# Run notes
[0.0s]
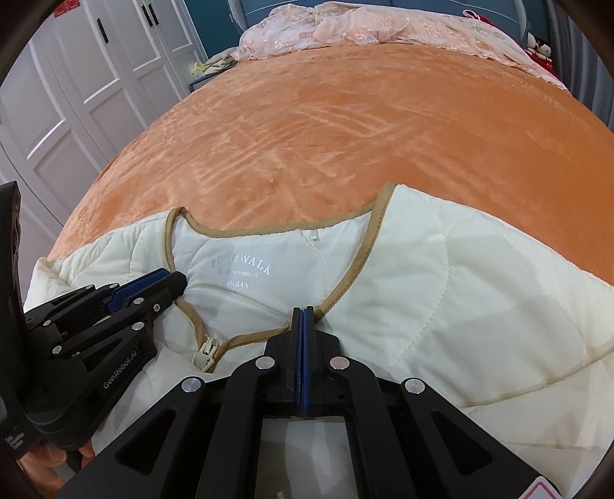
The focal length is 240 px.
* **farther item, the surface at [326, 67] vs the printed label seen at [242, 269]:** surface at [326, 67]
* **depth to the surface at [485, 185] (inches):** 5.0
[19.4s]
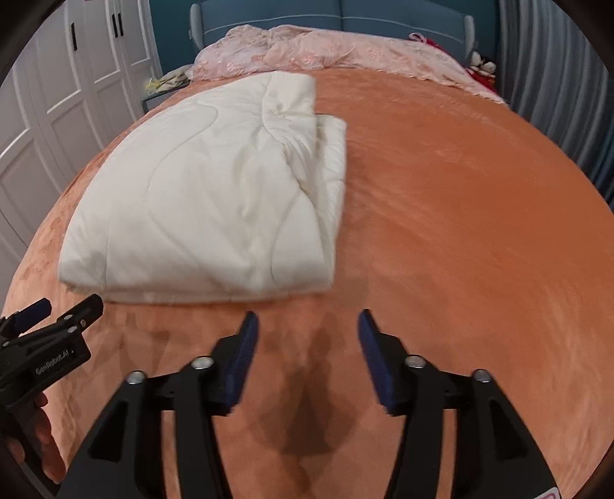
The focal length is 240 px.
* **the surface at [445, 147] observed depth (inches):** 12.4
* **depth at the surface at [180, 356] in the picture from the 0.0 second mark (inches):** 3.9
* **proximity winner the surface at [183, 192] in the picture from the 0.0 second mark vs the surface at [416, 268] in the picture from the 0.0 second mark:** surface at [416, 268] in the picture from the 0.0 second mark
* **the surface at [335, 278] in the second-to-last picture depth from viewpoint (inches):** 4.3
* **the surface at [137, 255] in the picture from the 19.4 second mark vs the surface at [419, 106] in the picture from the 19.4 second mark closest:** surface at [137, 255] in the picture from the 19.4 second mark
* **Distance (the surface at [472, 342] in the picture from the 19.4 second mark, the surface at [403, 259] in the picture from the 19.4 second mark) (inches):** 3.4
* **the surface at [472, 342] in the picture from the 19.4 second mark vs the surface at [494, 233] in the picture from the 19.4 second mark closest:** surface at [472, 342] in the picture from the 19.4 second mark
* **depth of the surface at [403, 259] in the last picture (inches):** 7.1
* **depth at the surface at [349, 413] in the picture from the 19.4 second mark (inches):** 4.6
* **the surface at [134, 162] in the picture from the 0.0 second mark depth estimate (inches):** 12.4
